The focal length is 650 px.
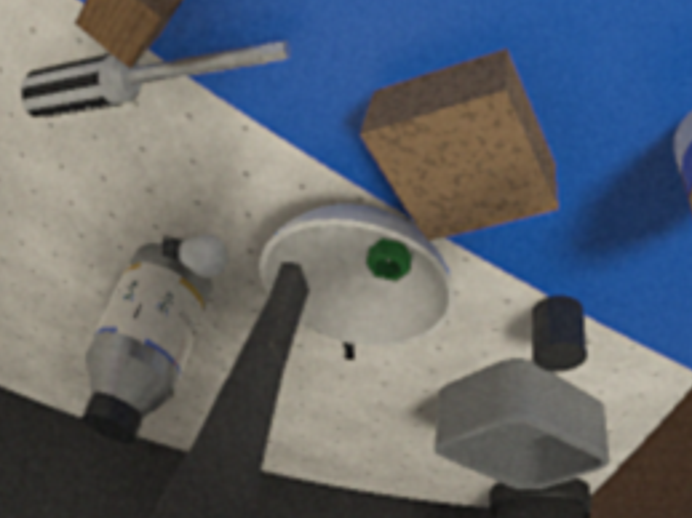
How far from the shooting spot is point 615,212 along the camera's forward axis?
0.911 ft

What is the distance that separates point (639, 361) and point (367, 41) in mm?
261

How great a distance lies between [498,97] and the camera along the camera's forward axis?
21.0 centimetres

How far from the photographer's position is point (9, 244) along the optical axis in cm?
41.1

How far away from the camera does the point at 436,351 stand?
0.389 metres

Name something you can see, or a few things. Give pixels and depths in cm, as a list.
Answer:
- box [463,148]: 22.9 cm
- cube [132,4]: 21.4 cm
- bowl [351,287]: 34.2 cm
- screwdriver [124,84]: 25.9 cm

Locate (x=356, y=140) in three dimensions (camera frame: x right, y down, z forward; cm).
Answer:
(0.4, -5.1, 27.7)

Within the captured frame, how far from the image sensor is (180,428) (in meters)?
0.568

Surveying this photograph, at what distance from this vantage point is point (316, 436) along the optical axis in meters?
0.517

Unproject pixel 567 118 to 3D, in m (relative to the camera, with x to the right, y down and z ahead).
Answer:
(0.089, -0.056, 0.245)

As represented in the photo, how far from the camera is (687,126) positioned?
22.8 centimetres

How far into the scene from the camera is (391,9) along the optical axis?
22.6 cm
